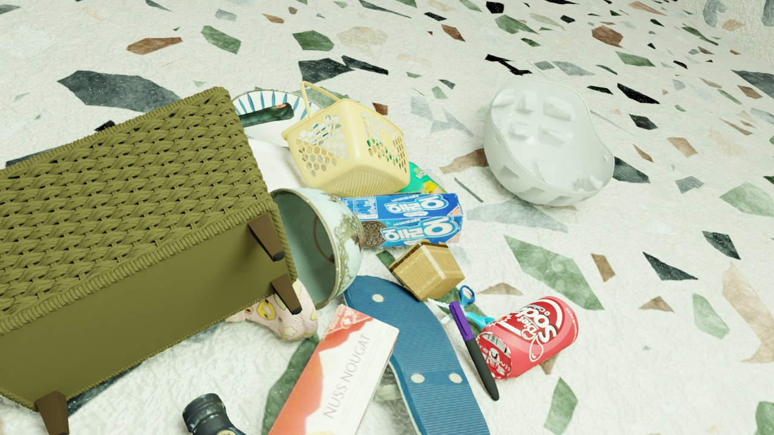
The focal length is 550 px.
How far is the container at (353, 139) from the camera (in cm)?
85.8
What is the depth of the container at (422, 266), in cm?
77.0
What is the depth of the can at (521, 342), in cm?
74.0
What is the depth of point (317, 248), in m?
0.68
